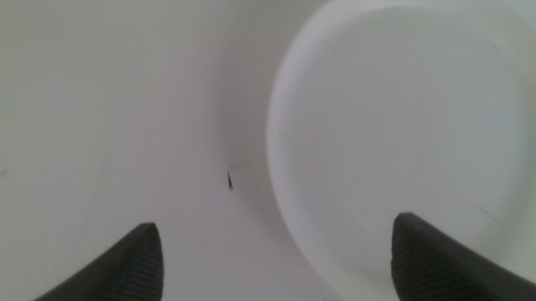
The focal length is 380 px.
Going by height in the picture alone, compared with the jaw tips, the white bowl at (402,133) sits higher.
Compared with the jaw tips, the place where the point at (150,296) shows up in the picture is lower.
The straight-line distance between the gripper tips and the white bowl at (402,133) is 14.4 cm.
